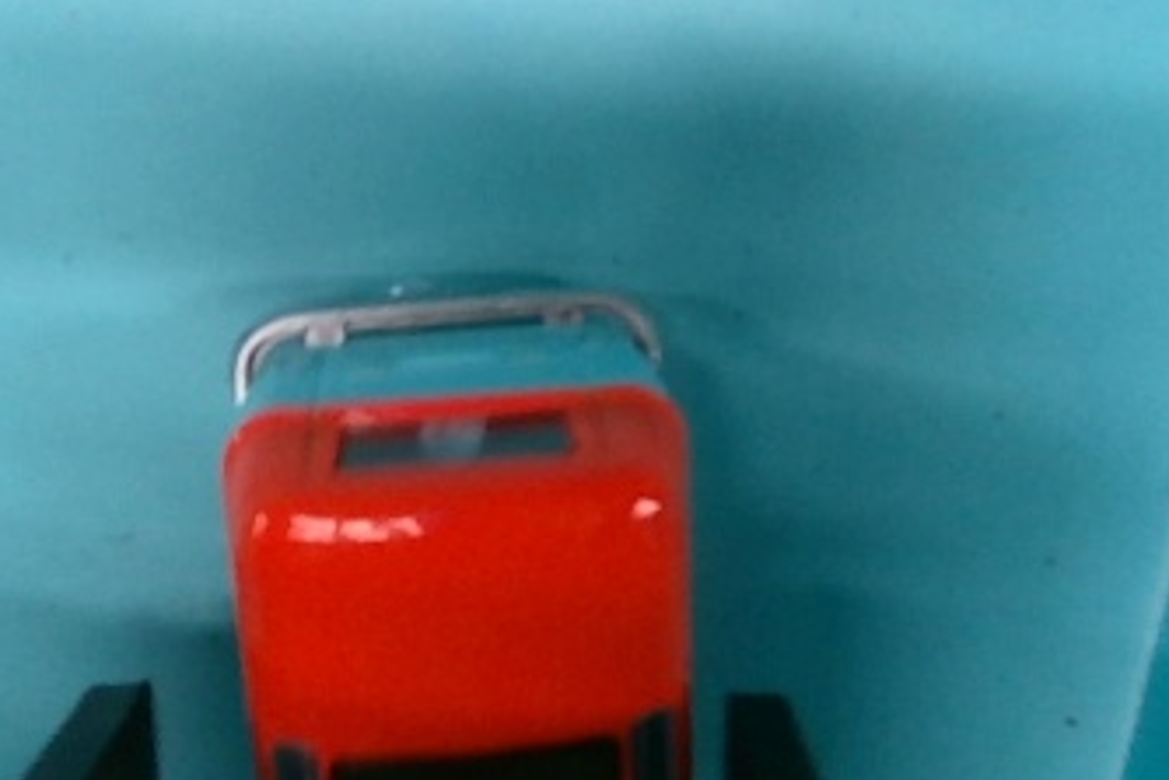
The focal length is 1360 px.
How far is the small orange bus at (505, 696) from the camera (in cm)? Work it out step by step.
Real span ≈ 4.4 cm
Opposite edges: (247, 702), (692, 693)
Span in the image = √((692 − 247)² + (702 − 693)²) = 445 px
Depth = focal length × real span / span in the image = 1360 × 4.4 / 445 = 13.4 cm
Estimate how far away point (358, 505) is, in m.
0.129
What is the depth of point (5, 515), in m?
0.184
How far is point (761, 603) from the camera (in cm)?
18.9
